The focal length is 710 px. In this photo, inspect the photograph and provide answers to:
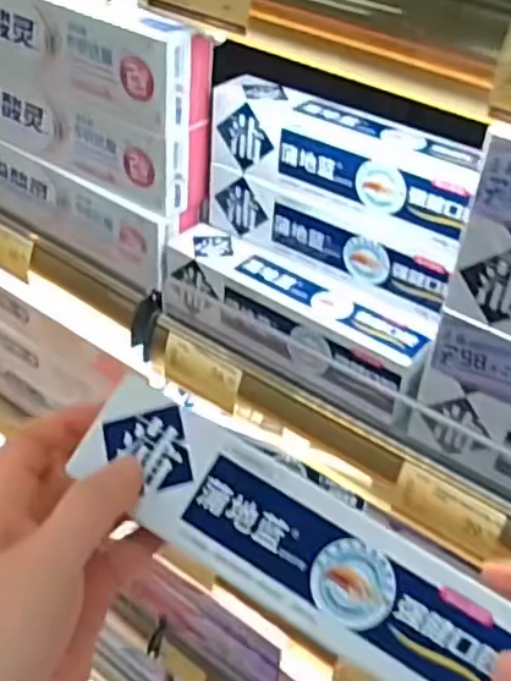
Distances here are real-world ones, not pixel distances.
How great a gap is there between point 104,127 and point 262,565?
0.32m

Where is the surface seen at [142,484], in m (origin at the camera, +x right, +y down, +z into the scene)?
(-0.046, 0.059, 0.292)

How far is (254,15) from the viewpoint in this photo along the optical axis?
13.11 inches

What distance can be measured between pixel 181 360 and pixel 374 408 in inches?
5.90

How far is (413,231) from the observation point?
41.3 cm

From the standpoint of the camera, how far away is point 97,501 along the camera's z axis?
27.8cm

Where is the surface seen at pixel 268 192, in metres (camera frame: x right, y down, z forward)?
(0.009, -0.097, 0.466)

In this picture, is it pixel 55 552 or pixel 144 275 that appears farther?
pixel 144 275

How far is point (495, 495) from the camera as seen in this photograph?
0.41 metres

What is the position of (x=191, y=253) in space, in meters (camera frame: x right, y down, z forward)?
(-0.044, -0.059, 0.487)

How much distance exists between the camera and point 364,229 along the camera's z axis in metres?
0.43

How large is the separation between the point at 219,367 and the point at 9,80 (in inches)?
10.15

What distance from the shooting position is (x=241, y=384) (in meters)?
0.49

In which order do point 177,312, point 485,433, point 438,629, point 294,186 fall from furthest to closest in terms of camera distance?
point 177,312 > point 294,186 > point 485,433 > point 438,629

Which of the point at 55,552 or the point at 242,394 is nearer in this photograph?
the point at 55,552

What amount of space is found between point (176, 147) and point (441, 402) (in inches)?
9.16

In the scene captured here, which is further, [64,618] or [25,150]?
[25,150]

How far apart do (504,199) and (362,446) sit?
18.9 centimetres

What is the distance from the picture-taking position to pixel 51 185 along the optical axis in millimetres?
543

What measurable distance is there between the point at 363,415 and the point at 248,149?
18.5 centimetres

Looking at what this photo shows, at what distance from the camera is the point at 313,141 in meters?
0.42

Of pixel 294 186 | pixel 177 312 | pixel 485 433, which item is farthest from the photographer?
pixel 177 312

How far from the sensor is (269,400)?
48.0 cm
